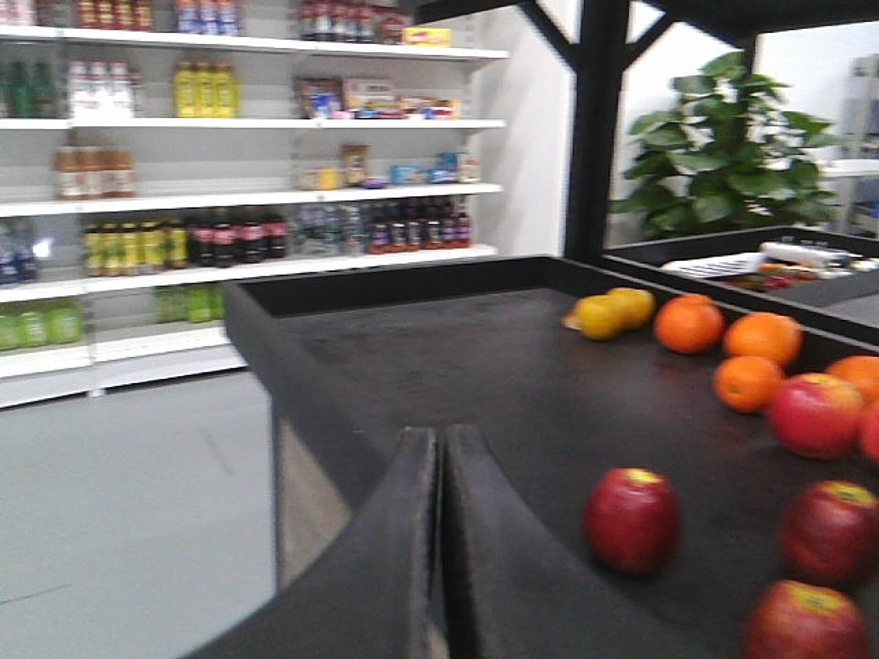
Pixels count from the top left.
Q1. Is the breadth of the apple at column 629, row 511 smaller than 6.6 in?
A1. yep

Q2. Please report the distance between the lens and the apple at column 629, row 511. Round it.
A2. The apple at column 629, row 511 sits about 21 in away.

